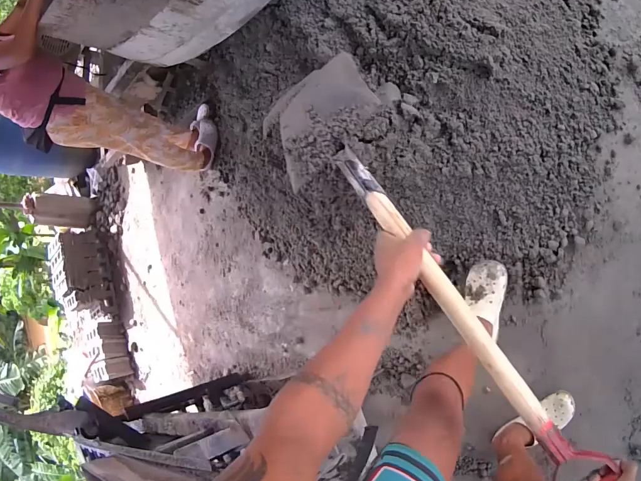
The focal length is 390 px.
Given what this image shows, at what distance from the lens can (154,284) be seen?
7.532 feet

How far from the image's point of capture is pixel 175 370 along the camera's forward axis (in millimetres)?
2267

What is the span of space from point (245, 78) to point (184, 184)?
1058 millimetres

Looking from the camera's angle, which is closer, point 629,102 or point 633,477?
point 633,477

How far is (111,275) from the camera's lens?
276.1 centimetres

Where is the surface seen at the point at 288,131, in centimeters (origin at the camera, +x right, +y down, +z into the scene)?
(-6.8, -21.8, 76.4)

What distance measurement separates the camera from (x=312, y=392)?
41.5cm

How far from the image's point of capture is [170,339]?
2.245 meters

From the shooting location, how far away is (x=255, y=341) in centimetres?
175.9

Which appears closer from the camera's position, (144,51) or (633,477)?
(633,477)

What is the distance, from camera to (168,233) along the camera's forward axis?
2.206 m

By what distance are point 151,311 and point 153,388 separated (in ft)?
1.948

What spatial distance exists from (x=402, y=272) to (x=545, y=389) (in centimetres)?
89.4

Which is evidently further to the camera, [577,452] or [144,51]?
[144,51]

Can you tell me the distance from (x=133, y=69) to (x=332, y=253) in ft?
3.901

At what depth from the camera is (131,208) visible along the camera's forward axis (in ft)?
8.486

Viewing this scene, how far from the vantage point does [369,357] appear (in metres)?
0.472

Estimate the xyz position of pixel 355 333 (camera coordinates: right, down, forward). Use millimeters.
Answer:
(42, 116, 473)

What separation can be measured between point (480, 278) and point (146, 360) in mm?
2371

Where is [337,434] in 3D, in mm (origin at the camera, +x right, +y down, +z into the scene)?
(16, 226, 415)

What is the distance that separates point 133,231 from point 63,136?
1.482 m
